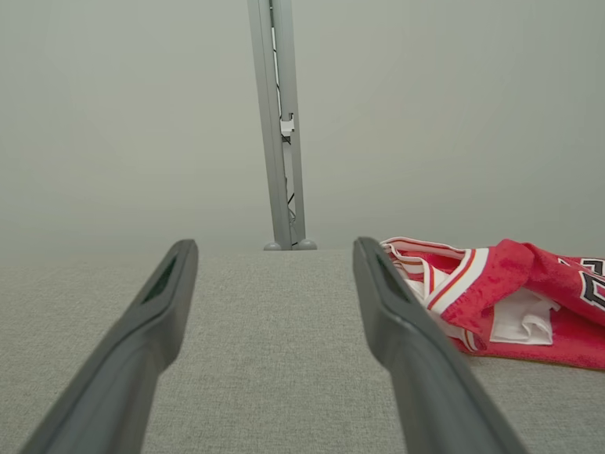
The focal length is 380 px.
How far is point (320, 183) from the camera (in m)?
0.740
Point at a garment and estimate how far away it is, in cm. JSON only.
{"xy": [532, 304], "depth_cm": 30.8}
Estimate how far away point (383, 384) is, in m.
0.266
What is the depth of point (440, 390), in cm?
6.6
